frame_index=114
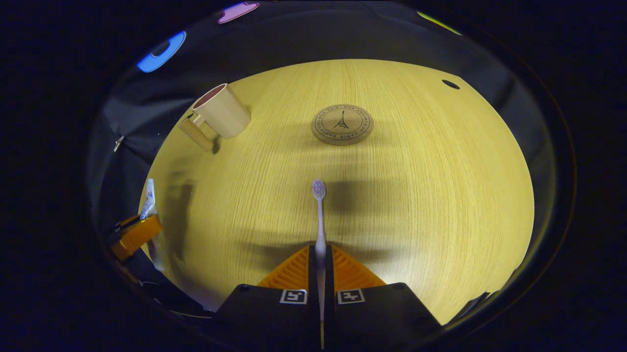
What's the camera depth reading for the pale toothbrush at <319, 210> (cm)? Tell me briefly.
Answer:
Looks like 16.2 cm.
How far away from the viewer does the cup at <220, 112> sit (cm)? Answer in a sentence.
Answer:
I'd say 20.6 cm.
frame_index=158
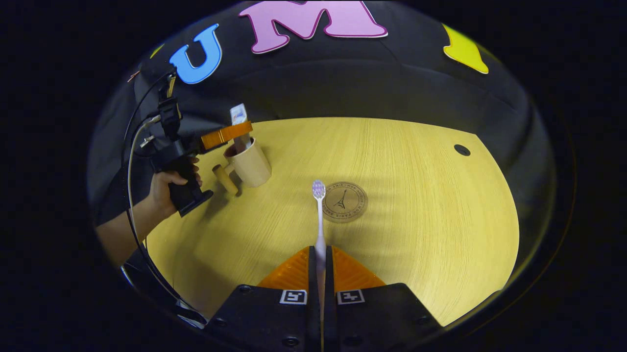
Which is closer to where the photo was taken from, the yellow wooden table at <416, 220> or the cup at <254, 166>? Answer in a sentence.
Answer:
That would be the yellow wooden table.
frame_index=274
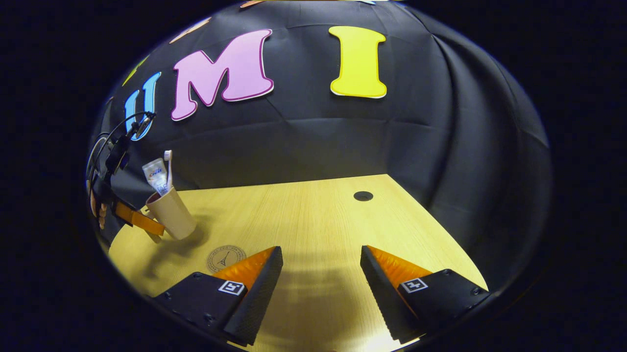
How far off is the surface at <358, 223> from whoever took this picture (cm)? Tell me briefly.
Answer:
30.1 cm from the camera.
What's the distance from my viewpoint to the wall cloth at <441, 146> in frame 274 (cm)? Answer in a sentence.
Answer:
The depth is 41.9 cm.
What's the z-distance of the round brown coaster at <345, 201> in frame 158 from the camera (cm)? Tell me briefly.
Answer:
26.7 cm from the camera.
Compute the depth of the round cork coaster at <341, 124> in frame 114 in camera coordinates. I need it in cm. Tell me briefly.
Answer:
21.2 cm or so.
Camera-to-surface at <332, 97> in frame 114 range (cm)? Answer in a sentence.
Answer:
I'd say 24.7 cm.
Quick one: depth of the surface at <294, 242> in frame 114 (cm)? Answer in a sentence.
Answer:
That's 15.9 cm.
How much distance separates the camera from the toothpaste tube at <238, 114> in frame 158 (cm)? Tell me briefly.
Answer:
Around 27.2 cm.
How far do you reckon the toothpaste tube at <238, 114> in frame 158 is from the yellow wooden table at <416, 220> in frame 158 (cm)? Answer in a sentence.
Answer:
It's about 40.0 cm.
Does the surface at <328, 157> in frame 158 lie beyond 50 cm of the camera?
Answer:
nope
